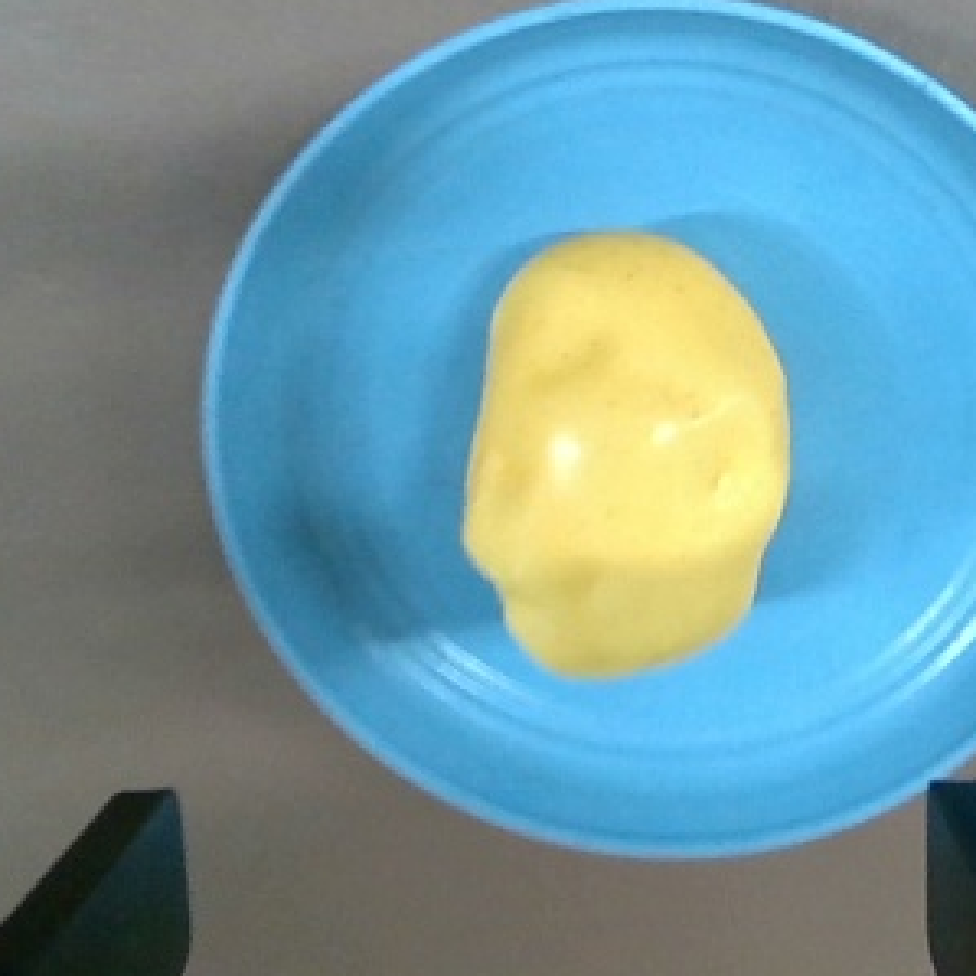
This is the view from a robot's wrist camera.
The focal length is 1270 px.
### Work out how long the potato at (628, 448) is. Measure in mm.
91 mm

